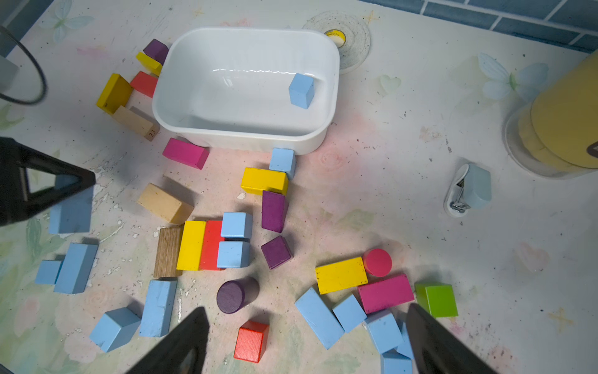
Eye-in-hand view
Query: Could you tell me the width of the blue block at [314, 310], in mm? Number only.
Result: 29
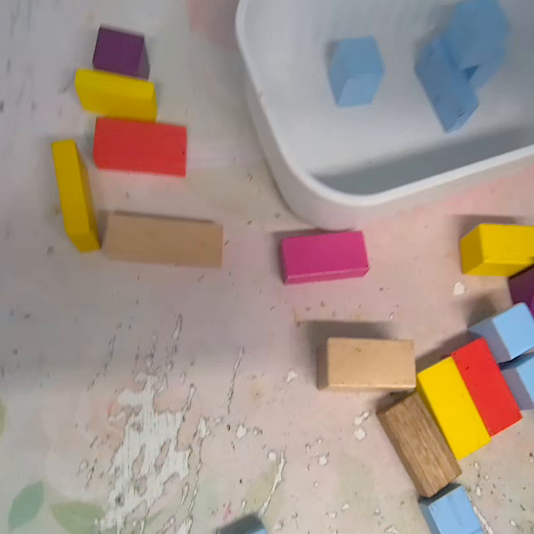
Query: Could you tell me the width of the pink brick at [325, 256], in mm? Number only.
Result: 31
